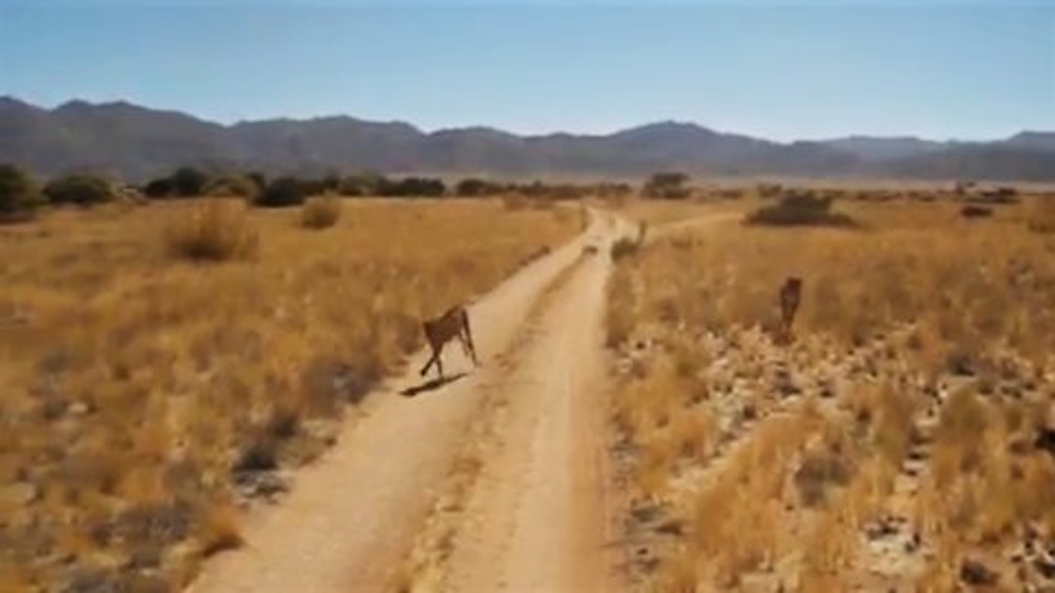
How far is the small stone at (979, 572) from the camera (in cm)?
1112.1
